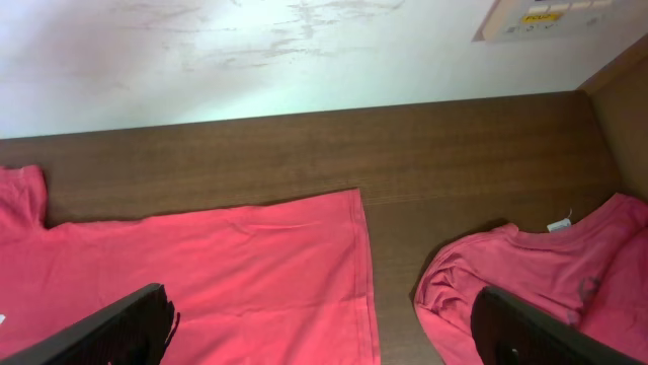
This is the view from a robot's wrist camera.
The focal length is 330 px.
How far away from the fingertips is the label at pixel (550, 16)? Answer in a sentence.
The Euclidean distance from the gripper fingertips to the label at pixel (550, 16) is 38.4 centimeters.
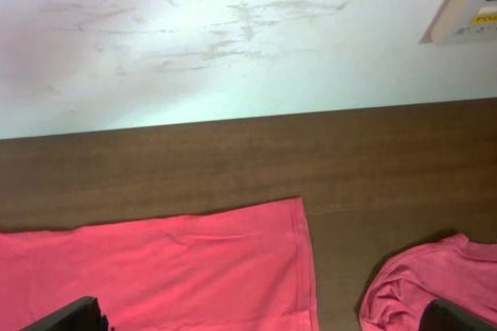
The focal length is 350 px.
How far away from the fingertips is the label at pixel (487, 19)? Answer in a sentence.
The Euclidean distance from the gripper fingertips to the label at pixel (487, 19) is 37.8 centimeters.
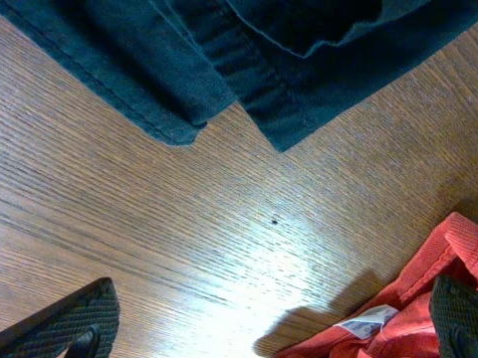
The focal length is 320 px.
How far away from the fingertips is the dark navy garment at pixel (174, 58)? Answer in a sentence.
The Euclidean distance from the gripper fingertips to the dark navy garment at pixel (174, 58) is 7.3 centimeters.
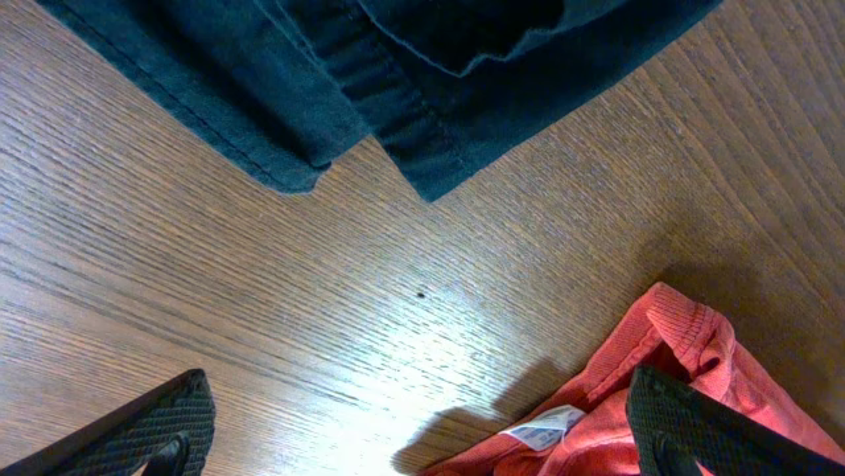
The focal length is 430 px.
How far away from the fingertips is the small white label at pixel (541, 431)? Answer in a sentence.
The Euclidean distance from the gripper fingertips to the small white label at pixel (541, 431) is 13.5 centimeters.
